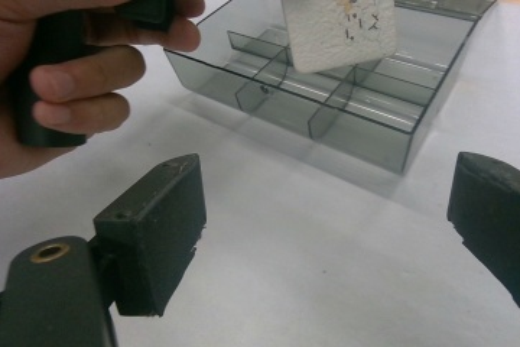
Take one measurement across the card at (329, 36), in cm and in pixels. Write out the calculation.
True size ~ 5.2 cm
Edge pixels: (289, 36), (396, 36)
Size in the image = 396 - 289 = 107 px
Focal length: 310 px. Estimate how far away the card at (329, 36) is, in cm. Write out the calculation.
Distance = focal length * true size / size in the image = 310 * 5.2 / 107 = 15.1 cm
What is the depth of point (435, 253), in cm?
16.2
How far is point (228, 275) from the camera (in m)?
0.164
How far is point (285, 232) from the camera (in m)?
0.176
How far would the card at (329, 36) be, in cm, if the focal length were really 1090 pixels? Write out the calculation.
Distance = focal length * true size / size in the image = 1090 * 5.2 / 107 = 53.0 cm
